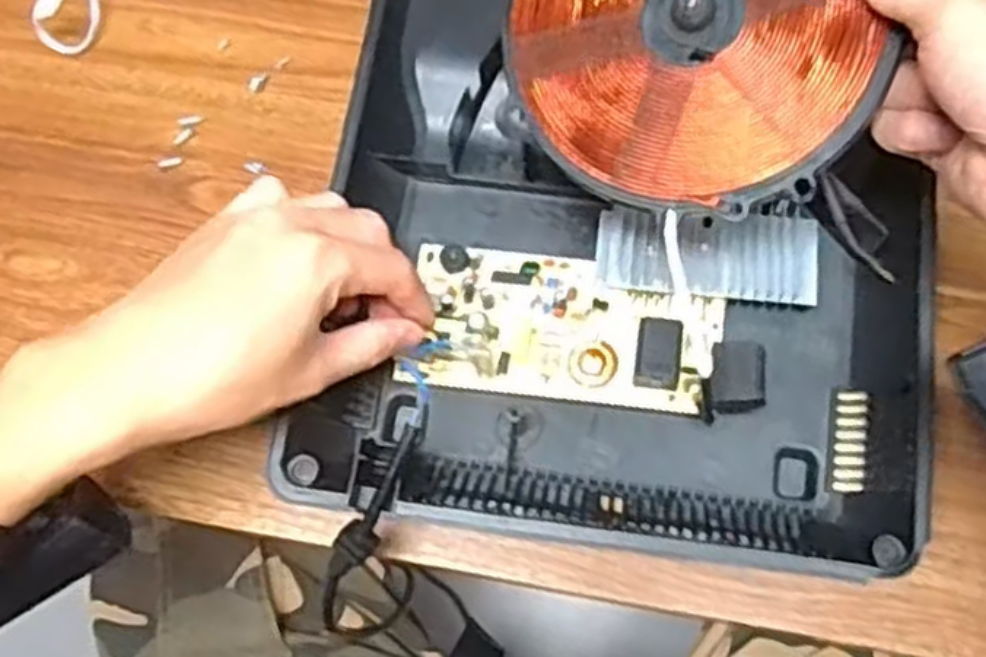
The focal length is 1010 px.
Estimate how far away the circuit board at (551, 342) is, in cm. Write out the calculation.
Endpoints: (426, 291), (725, 326)
True span ≈ 13.6 cm
Span in the image = √((725 - 426)² + (326 - 291)²) = 301 px
Depth = focal length × true span / span in the image = 1010 × 13.6 / 301 = 45.6 cm
